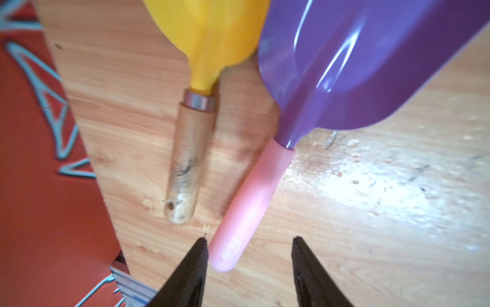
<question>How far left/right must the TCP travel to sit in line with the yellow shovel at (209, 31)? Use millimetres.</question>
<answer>About 21 mm to the left.</answer>
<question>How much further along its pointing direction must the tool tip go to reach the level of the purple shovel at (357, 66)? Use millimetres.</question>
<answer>29 mm forward.</answer>
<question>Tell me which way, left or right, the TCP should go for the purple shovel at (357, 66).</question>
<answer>Right, as far as I can tell.</answer>
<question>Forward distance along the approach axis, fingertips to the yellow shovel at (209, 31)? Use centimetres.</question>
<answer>4.7 cm forward.</answer>
